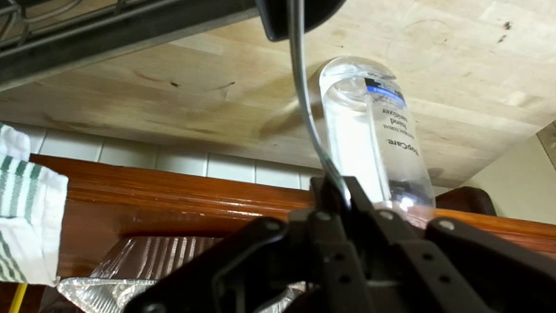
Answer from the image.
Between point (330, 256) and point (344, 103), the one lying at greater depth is point (344, 103).
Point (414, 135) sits 37.1 cm from the camera.
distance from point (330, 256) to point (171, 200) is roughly 29.2 cm
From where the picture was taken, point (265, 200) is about 38.8 cm away.
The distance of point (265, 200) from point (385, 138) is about 13.7 cm.
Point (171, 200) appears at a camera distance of 36.2 cm.
